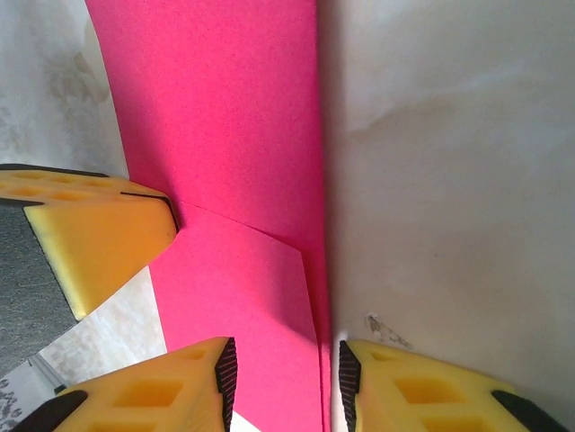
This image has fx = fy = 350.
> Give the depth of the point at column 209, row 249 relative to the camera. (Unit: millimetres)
117 mm
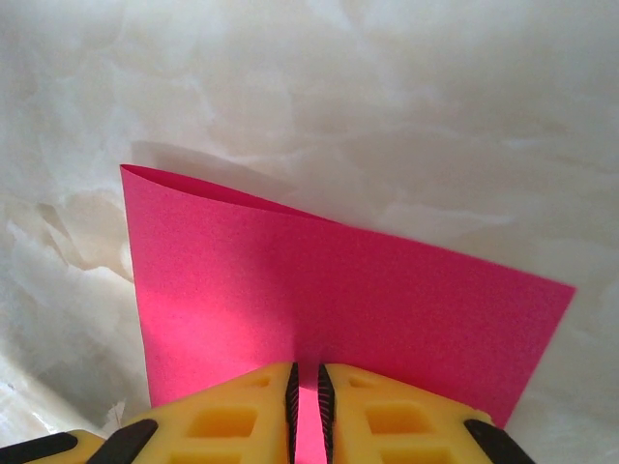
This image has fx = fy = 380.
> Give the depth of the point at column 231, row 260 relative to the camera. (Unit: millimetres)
85 mm
